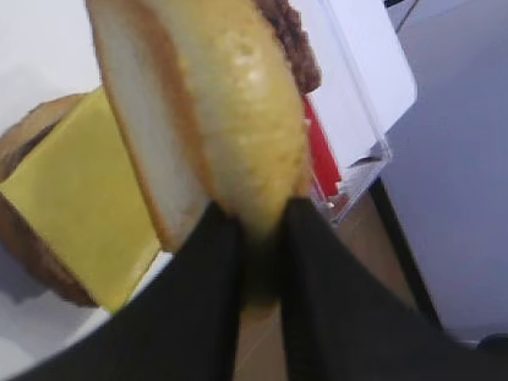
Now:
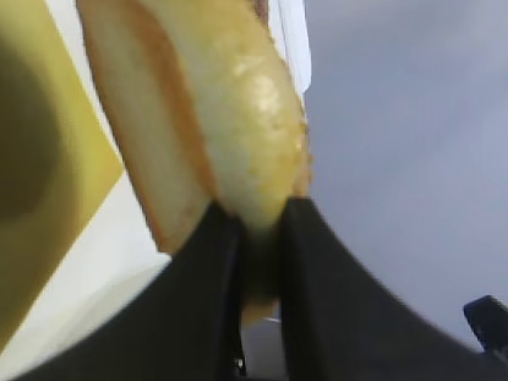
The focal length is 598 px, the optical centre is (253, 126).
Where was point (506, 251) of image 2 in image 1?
out of view
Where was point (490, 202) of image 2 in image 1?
out of view
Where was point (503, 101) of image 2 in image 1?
out of view
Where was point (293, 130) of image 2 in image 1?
moved
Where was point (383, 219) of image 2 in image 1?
out of view
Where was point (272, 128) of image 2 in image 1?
moved
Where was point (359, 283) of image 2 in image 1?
on the gripper
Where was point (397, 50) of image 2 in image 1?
out of view
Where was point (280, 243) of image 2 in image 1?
on the gripper
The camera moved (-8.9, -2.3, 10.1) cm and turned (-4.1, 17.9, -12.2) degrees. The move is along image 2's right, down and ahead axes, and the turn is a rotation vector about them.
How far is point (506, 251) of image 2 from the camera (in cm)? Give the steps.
In image 1: out of view, so can't triangulate
Estimated depth: about 187.4 cm
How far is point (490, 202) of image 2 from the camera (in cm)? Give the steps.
In image 1: out of view, so can't triangulate
Estimated depth: about 184.8 cm
